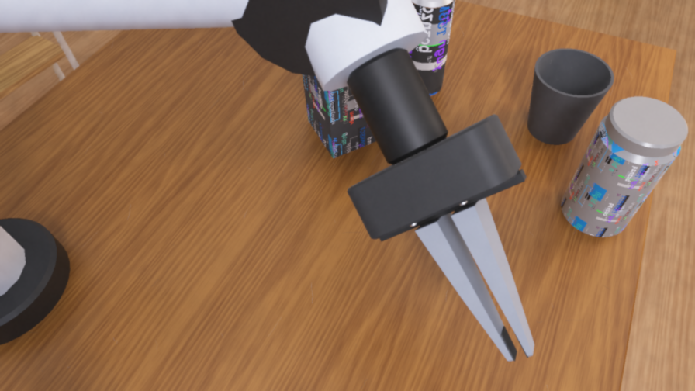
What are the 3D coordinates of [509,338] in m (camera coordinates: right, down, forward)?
(0.106, 0.093, 0.331)

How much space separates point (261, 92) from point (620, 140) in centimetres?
42.3

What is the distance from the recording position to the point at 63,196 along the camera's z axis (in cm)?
56.7

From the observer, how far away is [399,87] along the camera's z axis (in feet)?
0.987

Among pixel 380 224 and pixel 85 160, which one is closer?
pixel 380 224

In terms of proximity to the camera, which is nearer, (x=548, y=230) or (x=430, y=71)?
(x=548, y=230)

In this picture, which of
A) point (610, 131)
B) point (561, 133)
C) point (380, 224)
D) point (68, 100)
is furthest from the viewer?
point (68, 100)

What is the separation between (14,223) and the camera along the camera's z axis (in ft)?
1.650

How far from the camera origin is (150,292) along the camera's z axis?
491 millimetres

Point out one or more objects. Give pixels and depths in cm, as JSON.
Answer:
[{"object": "jar", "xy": [623, 164], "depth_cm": 42.7}, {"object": "cup", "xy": [561, 108], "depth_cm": 53.6}]

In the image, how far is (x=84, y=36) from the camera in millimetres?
2031

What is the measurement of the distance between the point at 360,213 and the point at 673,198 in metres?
1.470

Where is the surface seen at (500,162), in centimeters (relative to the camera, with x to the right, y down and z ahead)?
(8.5, -1.8, 28.1)

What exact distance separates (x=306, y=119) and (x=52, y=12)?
0.363 m

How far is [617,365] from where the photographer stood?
1.425 feet

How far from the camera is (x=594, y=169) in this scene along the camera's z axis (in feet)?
1.493

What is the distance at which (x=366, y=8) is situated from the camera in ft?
0.913

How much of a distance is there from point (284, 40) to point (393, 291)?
26.7 centimetres
